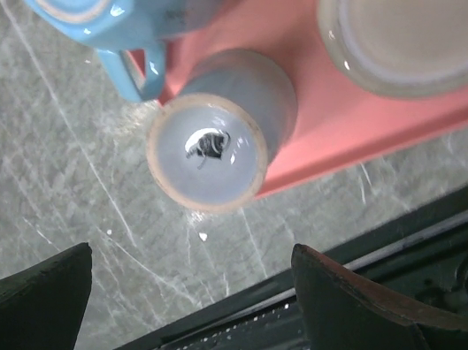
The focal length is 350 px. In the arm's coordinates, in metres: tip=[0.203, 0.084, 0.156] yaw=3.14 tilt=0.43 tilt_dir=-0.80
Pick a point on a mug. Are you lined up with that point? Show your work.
Mug: pixel (216, 137)
Going straight down, the gripper lands at: (224, 195)
Gap right in the image ≈ -0.006 m
Gap up in the image ≈ 0.031 m
Image right, in the arm's axes = (cos(yaw), sin(yaw)) = (cos(3.14), sin(3.14)) = (-1.000, 0.002)
Image up, in the arm's axes = (-sin(yaw), cos(yaw)) = (-0.002, -1.000)
Move = gap right · image right + gap up · image up = -0.006 · (-1.000, 0.002) + 0.031 · (-0.002, -1.000) = (0.006, -0.031) m
Target = tip + move = (0.203, 0.084) + (0.006, -0.031) = (0.209, 0.053) m
Distance to move = √(0.006² + (-0.031)²) = 0.032 m
Lined up (within 0.02 m)? 0.032 ≥ 0.02, so no
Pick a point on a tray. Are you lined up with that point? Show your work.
Tray: pixel (349, 125)
Going straight down, the gripper lands at: (224, 195)
Gap right in the image ≈ 0.063 m
Gap up in the image ≈ 0.014 m
Image right, in the arm's axes = (cos(yaw), sin(yaw)) = (cos(3.14), sin(3.14)) = (-1.000, 0.002)
Image up, in the arm's axes = (-sin(yaw), cos(yaw)) = (-0.002, -1.000)
Move = gap right · image right + gap up · image up = 0.063 · (-1.000, 0.002) + 0.014 · (-0.002, -1.000) = (-0.063, -0.014) m
Target = tip + move = (0.203, 0.084) + (-0.063, -0.014) = (0.140, 0.070) m
Distance to move = √((-0.063)² + (-0.014)²) = 0.065 m
Lined up (within 0.02 m)? 0.065 ≥ 0.02, so no
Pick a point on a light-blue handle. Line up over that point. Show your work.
Light-blue handle: pixel (113, 61)
Going straight down, the gripper lands at: (224, 195)
Gap right in the image ≈ -0.067 m
Gap up in the image ≈ 0.063 m
Image right, in the arm's axes = (cos(yaw), sin(yaw)) = (cos(3.14), sin(3.14)) = (-1.000, 0.002)
Image up, in the arm's axes = (-sin(yaw), cos(yaw)) = (-0.002, -1.000)
Move = gap right · image right + gap up · image up = -0.067 · (-1.000, 0.002) + 0.063 · (-0.002, -1.000) = (0.067, -0.063) m
Target = tip + move = (0.203, 0.084) + (0.067, -0.063) = (0.270, 0.021) m
Distance to move = √(0.067² + (-0.063)²) = 0.092 m
Lined up already (within 0.02 m)? 0.092 ≥ 0.02, so no
